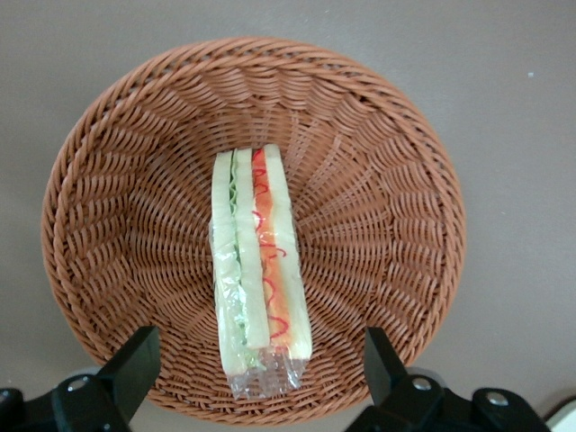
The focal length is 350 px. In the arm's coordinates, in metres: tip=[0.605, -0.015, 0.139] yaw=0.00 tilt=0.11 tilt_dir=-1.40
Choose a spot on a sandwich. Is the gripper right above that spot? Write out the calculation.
Sandwich: at (256, 274)
Where the gripper would land: (266, 308)
Error right in the picture ≈ -0.006 m
Error up in the picture ≈ 0.013 m
Picture right, in the arm's axes = (cos(yaw), sin(yaw)) = (cos(0.00), sin(0.00)) = (1.000, 0.000)
Picture up, in the arm's axes = (-sin(yaw), cos(yaw)) = (0.000, 1.000)
Move = error right × picture right + error up × picture up = -0.006 × (1.000, 0.000) + 0.013 × (0.000, 1.000) = (-0.006, 0.013) m
Target = tip + move = (0.605, -0.015) + (-0.006, 0.013) = (0.599, -0.002) m
Length of the move = √((-0.006)² + 0.013²) = 0.014 m
Lined up (within 0.02 m)? 0.014 < 0.02, so yes
